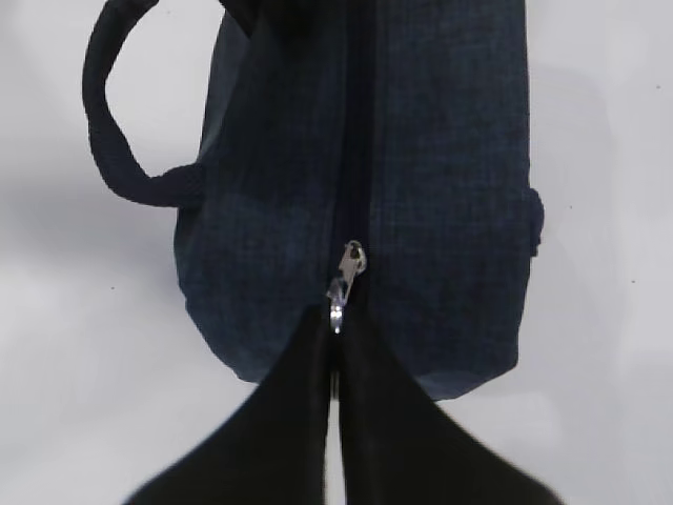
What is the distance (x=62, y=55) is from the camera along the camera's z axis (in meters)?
0.357

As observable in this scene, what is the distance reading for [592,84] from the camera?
0.423 meters

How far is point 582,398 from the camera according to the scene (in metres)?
0.360

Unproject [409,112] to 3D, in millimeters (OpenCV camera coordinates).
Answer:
(20, -35, 150)

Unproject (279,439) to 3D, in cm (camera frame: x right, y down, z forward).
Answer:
(-0.8, 2.7, 6.9)

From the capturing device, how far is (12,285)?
12.48 inches

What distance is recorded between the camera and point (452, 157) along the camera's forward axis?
14.2cm

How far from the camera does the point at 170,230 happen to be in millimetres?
341

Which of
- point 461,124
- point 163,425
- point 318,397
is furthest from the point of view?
point 163,425

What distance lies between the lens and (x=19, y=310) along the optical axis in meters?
0.314

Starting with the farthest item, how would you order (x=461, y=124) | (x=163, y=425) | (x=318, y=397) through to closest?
(x=163, y=425), (x=461, y=124), (x=318, y=397)

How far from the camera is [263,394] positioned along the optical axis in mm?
82

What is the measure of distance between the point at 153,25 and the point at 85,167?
0.379 feet

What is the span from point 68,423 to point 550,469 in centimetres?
30.4

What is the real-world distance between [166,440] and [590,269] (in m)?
0.313

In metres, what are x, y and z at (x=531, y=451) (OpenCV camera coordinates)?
(0.128, 0.145, 0.345)

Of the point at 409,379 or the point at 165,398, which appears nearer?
the point at 409,379

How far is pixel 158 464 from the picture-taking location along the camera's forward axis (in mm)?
306

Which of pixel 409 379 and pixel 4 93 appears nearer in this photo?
pixel 409 379

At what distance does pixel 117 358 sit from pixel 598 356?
1.064 ft

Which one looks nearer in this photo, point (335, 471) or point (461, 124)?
point (461, 124)

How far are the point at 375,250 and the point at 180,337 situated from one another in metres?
0.226

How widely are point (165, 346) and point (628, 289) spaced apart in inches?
12.98
